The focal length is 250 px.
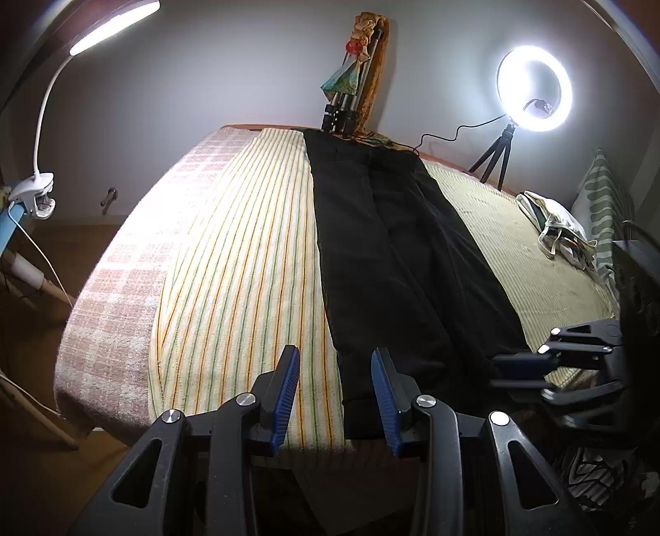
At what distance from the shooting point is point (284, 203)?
0.292 m

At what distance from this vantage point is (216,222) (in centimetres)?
24.8

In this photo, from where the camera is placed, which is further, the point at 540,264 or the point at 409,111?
the point at 409,111

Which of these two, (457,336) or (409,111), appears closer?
(457,336)

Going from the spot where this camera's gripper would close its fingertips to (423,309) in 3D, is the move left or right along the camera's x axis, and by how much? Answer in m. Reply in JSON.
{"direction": "right", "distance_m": 0.078}

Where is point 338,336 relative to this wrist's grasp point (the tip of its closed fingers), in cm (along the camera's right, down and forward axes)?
(0.5, 0.5, 5.4)

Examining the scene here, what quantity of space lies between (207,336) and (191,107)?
0.641 metres

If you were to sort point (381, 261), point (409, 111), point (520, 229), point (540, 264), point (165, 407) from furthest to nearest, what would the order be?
point (409, 111), point (520, 229), point (540, 264), point (381, 261), point (165, 407)

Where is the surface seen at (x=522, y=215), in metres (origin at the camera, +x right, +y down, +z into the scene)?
(0.491, -0.175, 0.501)

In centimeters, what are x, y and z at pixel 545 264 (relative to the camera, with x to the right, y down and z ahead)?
(42.1, -3.7, 36.7)

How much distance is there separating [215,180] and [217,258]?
155 millimetres

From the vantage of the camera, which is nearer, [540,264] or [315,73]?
[540,264]

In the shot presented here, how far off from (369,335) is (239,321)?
0.099 metres

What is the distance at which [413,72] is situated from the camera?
0.439m

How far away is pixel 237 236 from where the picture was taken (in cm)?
23.9

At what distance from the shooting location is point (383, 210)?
0.313 metres

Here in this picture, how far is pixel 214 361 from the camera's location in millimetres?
157

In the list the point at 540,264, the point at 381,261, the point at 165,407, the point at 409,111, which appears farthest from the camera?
the point at 409,111

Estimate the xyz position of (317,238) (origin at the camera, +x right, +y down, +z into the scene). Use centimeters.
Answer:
(-1.7, -4.6, 25.9)

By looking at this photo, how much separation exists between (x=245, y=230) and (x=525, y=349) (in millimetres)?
330

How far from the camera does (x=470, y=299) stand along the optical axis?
0.241m

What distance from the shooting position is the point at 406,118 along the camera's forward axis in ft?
1.771

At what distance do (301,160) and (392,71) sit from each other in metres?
0.375

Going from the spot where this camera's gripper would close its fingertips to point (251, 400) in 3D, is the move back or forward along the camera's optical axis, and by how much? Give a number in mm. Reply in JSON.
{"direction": "back", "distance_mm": 59}

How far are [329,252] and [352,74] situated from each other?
0.456m

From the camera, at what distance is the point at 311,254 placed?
242 millimetres

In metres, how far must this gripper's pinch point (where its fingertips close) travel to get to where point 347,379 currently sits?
0.046
